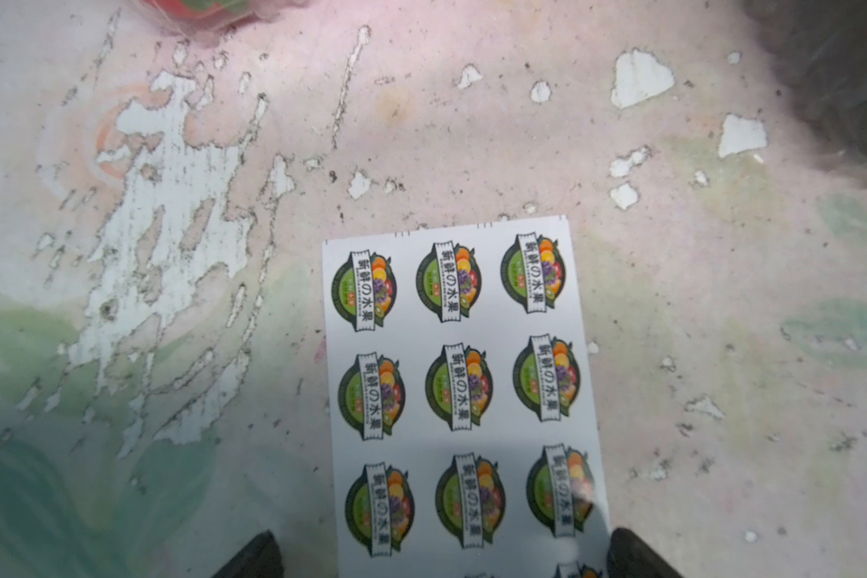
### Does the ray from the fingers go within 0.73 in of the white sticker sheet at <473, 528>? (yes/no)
Yes

